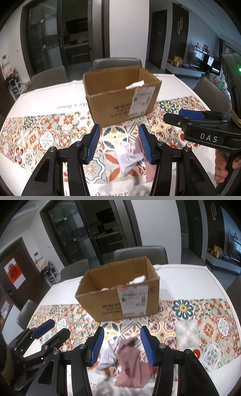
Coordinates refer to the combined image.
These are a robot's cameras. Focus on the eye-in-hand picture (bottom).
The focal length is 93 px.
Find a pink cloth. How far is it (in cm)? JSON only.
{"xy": [132, 363], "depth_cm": 20.5}
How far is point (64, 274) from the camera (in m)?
0.732
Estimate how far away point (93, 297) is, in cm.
23.6
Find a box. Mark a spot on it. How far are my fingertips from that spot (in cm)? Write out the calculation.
Where the fingertips would meet: pixel (122, 329), depth ≈ 12.9 cm
Box: pixel (120, 293), depth ≈ 22.8 cm
Forward = object depth - fingertip depth = 22.8 - 12.9 = 9.9 cm
Right of the fingertips ≈ -0.4 cm
Down from the fingertips ≈ -6.1 cm
Distance = √(forward² + right² + down²) = √(9.9² + (-0.4)² + (-6.1)²) = 11.6 cm
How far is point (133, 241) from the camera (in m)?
1.199
